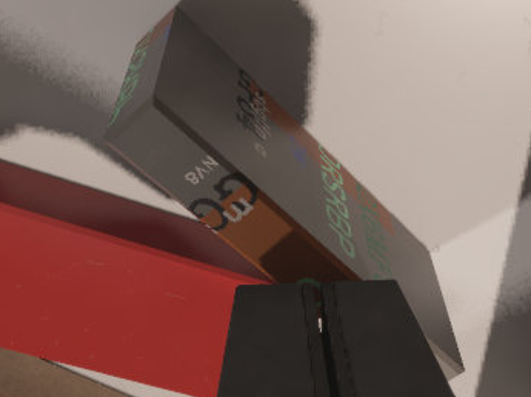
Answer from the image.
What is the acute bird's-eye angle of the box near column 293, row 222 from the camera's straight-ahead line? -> 43°.
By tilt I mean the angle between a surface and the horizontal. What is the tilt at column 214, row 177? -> 0°.
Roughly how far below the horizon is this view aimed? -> 57°.
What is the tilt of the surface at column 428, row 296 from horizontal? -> 90°.
